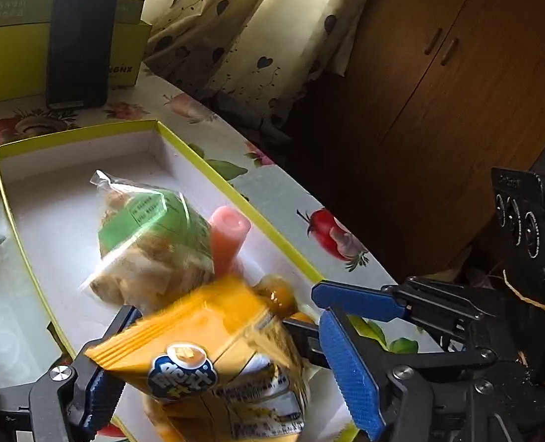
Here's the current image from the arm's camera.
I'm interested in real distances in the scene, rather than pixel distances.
Q: dist point (411, 139) to point (81, 4)?
A: around 84.4 centimetres
Q: What is the distance between the camera and point (81, 4)?
A: around 21.4 centimetres
Q: Report the point-to-point distance between point (178, 81) and point (164, 395).
A: around 74.4 centimetres
Q: Please tell me whether point (178, 81) or point (435, 311) is farther from the camera.
A: point (178, 81)
Q: Report the depth value at point (411, 139).
A: around 80.5 centimetres
Q: Which lies at the greater depth: point (438, 11) or point (164, 395)?
A: point (438, 11)
